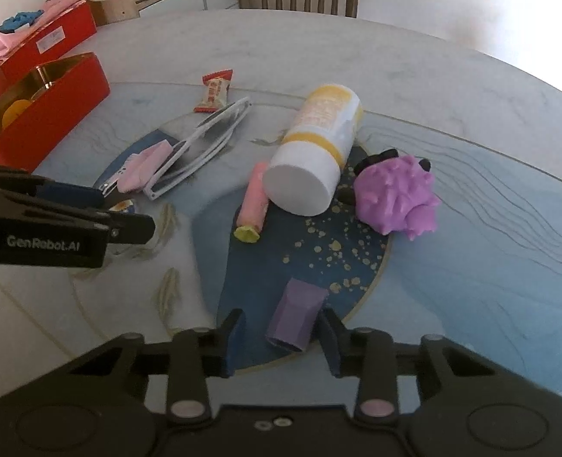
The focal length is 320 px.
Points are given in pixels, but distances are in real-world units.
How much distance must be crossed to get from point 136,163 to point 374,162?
0.185 m

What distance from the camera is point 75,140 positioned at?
301 mm

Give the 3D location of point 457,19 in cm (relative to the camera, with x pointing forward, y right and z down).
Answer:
(80.5, 60.1, -72.7)

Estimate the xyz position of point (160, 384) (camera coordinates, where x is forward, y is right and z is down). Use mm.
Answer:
(152, -66, 85)

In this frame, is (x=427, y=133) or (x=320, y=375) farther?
(x=427, y=133)

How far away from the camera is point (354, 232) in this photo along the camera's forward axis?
0.665 ft

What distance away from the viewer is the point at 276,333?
0.153 metres

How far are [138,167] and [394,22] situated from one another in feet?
3.629

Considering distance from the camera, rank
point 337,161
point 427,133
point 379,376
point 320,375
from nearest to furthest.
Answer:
point 379,376 → point 320,375 → point 337,161 → point 427,133

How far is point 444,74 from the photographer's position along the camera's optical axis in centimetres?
33.0

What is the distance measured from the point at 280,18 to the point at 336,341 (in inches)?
21.13

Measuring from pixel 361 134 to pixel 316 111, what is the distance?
0.223 feet

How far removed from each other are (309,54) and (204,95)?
14.9 centimetres

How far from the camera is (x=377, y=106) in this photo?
0.942 feet

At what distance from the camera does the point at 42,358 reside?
0.520 feet

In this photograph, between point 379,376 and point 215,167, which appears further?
point 215,167

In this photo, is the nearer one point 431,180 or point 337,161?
point 431,180

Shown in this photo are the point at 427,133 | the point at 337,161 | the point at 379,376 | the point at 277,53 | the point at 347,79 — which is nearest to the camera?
the point at 379,376

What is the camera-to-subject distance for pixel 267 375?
0.503ft

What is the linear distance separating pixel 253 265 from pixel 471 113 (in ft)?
0.909

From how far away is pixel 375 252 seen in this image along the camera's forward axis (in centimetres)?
19.3

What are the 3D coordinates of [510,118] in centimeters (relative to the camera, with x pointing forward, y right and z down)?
(27.8, 25.7, -12.7)

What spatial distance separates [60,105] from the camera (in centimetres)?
28.8
